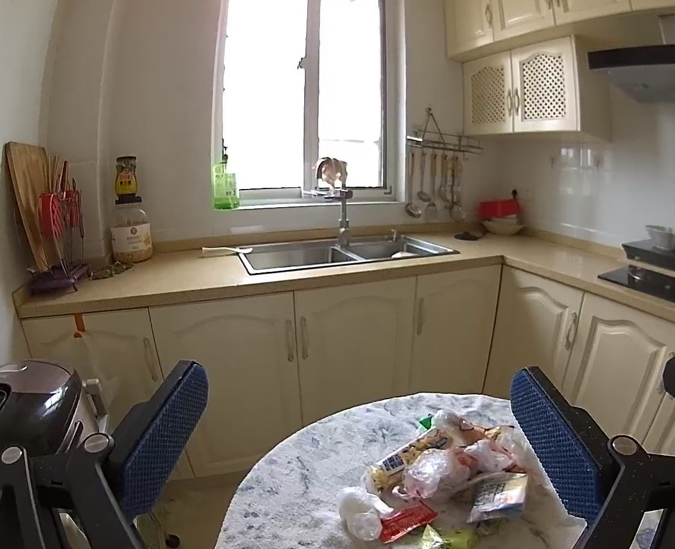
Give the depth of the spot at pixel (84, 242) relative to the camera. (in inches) Around 45 in
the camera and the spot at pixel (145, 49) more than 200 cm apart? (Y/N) N
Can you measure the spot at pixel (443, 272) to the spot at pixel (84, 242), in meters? Around 1.32 m
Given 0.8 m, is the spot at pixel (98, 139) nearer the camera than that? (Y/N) N
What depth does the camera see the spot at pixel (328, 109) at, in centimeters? Around 170 cm
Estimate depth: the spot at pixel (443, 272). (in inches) Around 51 in
